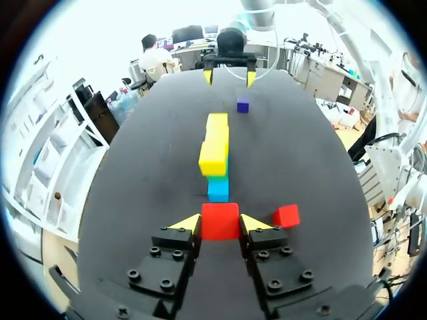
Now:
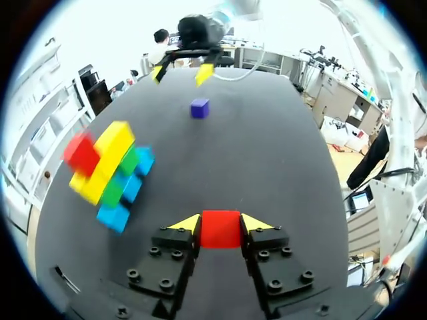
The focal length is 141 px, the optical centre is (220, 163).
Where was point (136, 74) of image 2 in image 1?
[129, 82]
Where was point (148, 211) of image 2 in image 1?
[242, 180]
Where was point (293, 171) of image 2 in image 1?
[315, 141]
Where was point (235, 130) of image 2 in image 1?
[273, 119]
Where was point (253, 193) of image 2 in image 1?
[300, 156]
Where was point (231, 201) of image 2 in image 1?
[291, 162]
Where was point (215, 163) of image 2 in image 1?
[272, 142]
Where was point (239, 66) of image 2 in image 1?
hidden
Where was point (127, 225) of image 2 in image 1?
[227, 196]
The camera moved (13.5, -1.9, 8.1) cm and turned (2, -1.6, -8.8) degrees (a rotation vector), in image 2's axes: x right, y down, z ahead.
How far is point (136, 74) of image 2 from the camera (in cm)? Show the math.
In image 1: (129, 82)
Lens distortion: too large to triangulate
Depth ≈ 152.1 cm
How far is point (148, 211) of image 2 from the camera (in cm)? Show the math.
In image 1: (242, 180)
Lens distortion: too large to triangulate
Depth ≈ 16.3 cm
